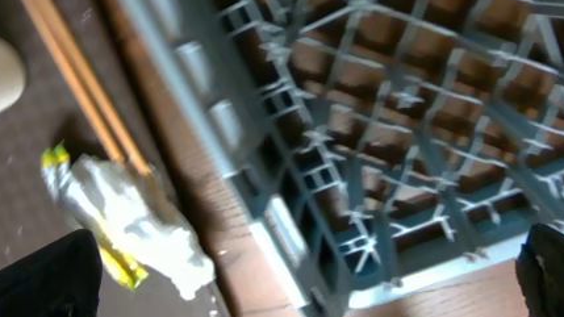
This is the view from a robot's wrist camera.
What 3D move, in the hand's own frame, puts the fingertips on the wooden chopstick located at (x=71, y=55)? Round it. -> 7 in left, 1 in down and 10 in forward
